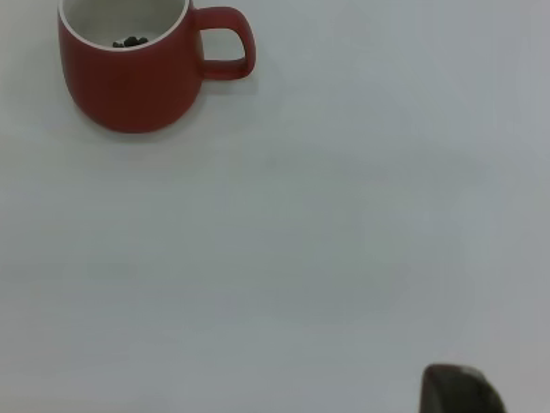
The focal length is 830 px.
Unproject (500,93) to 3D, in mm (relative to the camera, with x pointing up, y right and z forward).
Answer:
(77, 153, 582)

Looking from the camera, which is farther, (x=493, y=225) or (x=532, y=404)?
(x=493, y=225)

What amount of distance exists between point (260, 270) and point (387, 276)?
0.077 m

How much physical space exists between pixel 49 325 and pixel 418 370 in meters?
0.217

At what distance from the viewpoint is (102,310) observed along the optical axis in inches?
19.43

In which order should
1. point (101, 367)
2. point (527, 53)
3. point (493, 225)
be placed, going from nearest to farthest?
point (101, 367), point (493, 225), point (527, 53)

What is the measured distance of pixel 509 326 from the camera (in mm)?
503

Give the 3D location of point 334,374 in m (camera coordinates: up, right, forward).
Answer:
(-0.096, 0.034, 0.483)

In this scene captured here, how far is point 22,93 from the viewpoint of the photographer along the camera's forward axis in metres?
0.563

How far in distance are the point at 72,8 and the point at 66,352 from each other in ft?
0.720

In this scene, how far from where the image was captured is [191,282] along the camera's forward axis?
505mm

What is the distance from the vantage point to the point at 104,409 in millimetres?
466

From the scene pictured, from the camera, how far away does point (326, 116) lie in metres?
0.567

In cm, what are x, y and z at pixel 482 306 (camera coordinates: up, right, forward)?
(-5.9, 12.3, 50.8)

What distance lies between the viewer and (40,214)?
521 millimetres

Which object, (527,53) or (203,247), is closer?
(203,247)

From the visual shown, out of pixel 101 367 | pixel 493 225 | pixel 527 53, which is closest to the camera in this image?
pixel 101 367

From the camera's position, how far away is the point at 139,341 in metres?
0.486

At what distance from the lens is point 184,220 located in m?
0.524

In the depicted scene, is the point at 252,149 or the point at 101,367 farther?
the point at 252,149

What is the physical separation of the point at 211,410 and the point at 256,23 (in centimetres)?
28.2

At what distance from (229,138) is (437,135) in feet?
0.454

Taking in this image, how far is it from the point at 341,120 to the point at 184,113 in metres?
0.106
